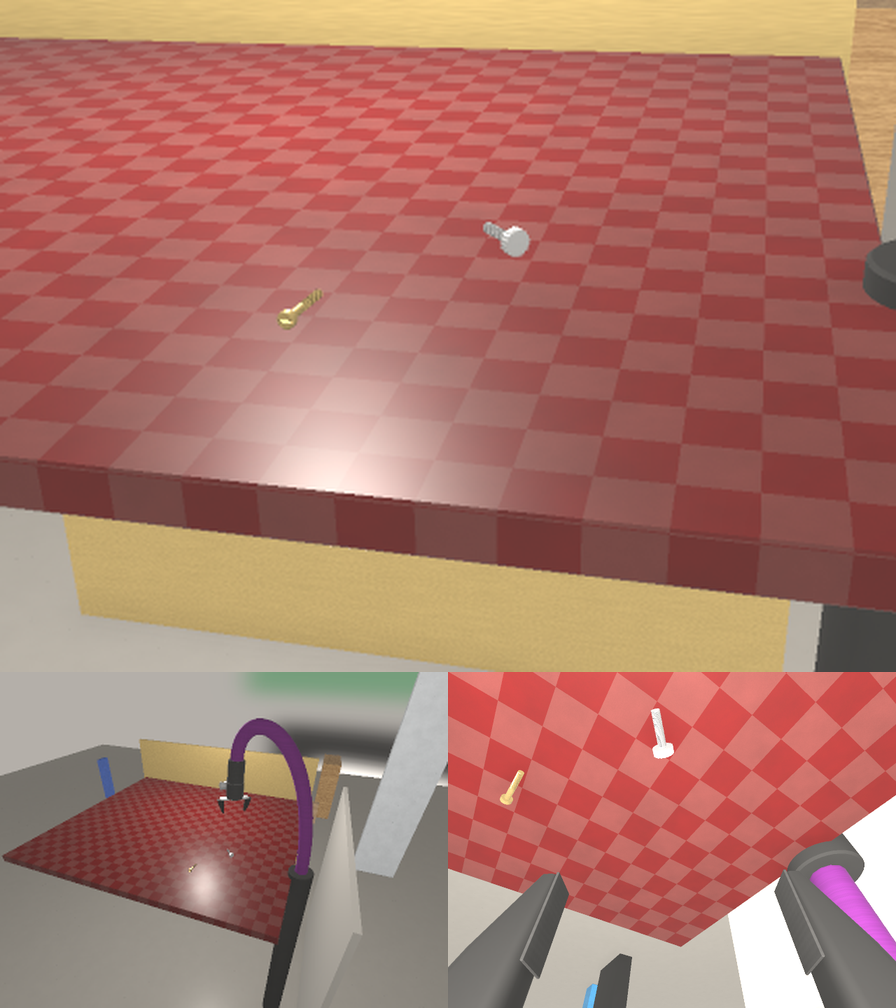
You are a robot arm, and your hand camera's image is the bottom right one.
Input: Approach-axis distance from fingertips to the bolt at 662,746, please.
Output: 17.3 cm
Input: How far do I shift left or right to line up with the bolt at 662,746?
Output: 0.7 cm left
